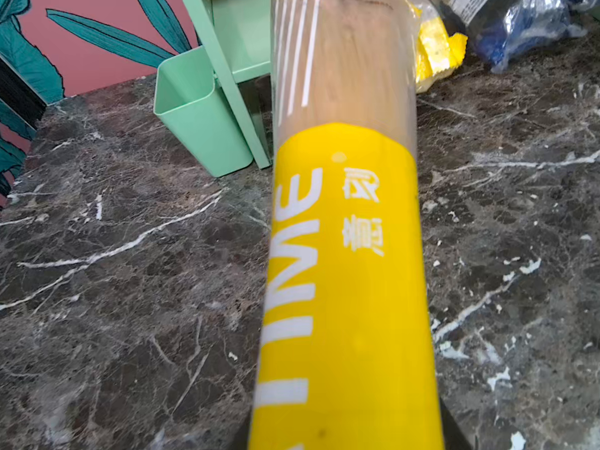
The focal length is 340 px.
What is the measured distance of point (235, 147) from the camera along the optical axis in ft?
1.246

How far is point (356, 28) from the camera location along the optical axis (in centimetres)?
13.2

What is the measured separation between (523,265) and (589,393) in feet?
0.311

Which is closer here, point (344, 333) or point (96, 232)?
point (344, 333)

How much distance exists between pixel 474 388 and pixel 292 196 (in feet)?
0.771

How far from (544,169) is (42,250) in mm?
550

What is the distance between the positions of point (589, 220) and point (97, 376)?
1.489 feet

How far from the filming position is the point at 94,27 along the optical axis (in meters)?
0.555

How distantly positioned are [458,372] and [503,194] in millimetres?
168

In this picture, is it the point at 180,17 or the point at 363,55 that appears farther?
the point at 180,17

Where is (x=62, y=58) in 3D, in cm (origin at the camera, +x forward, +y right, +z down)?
(58.8, -37.2, -25.0)

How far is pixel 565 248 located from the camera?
0.270m

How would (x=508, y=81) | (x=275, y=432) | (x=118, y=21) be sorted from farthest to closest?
(x=118, y=21) → (x=508, y=81) → (x=275, y=432)

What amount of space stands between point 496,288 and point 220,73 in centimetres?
29.0

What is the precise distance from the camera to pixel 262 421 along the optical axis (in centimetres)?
6.4

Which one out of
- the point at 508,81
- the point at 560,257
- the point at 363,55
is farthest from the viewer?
the point at 508,81

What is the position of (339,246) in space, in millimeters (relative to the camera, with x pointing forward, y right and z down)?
(72, 9, 4)

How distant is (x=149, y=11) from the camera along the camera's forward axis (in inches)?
21.50

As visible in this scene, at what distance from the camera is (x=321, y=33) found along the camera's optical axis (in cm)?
13.2

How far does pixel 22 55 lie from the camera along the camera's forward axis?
58.0 centimetres

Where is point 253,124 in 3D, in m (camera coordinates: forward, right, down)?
(0.345, -0.044, -0.095)

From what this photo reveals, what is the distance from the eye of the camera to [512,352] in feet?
0.805
